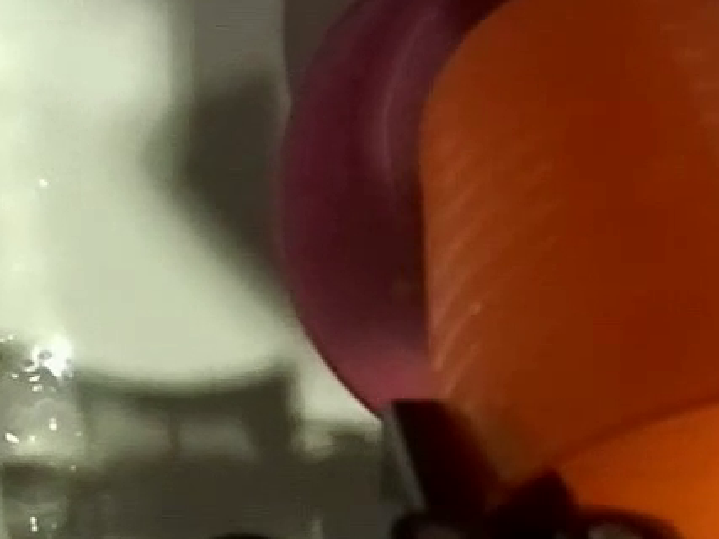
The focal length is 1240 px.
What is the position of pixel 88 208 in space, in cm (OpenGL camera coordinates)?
(-6.5, 1.5, -29.2)

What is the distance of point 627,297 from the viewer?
14.9cm

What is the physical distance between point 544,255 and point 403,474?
0.113 feet

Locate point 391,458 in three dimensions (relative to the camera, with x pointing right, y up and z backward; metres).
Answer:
(0.004, -0.024, -0.155)

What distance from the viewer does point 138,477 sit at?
32.0 cm

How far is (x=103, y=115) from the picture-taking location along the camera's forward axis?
0.926 ft

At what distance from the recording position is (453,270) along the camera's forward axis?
0.581 feet

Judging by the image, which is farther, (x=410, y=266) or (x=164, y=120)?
(x=164, y=120)

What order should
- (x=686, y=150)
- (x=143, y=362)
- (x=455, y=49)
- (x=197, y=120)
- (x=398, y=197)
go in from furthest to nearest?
(x=143, y=362) → (x=197, y=120) → (x=398, y=197) → (x=455, y=49) → (x=686, y=150)

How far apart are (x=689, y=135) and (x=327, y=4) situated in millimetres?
121

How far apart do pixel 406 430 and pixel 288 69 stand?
135 mm

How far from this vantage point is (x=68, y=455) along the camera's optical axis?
32.0 centimetres

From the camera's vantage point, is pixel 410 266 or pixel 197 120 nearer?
pixel 410 266

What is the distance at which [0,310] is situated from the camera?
30.3 centimetres

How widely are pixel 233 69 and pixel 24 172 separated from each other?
5.7 cm

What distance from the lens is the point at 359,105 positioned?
23.3 centimetres

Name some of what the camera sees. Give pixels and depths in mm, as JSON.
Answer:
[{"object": "orange cup", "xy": [639, 206], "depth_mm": 159}]

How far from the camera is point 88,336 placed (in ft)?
1.003
